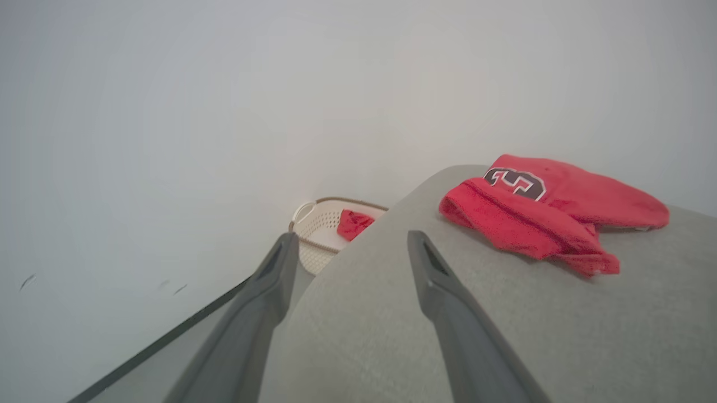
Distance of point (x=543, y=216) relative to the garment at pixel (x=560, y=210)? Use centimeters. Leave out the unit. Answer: 2.7
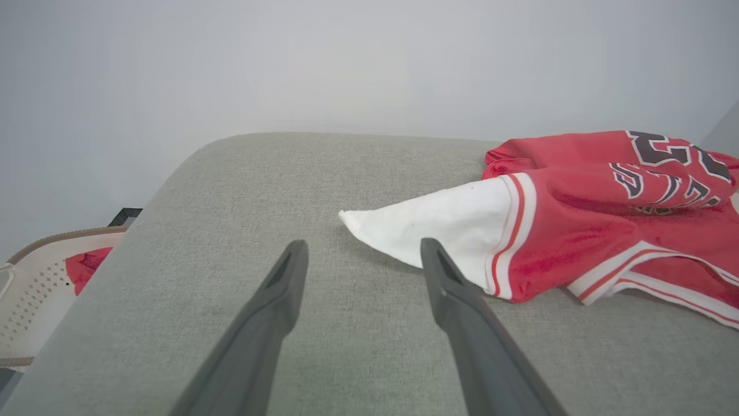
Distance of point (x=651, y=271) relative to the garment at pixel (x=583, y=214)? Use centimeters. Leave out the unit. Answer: 9.0
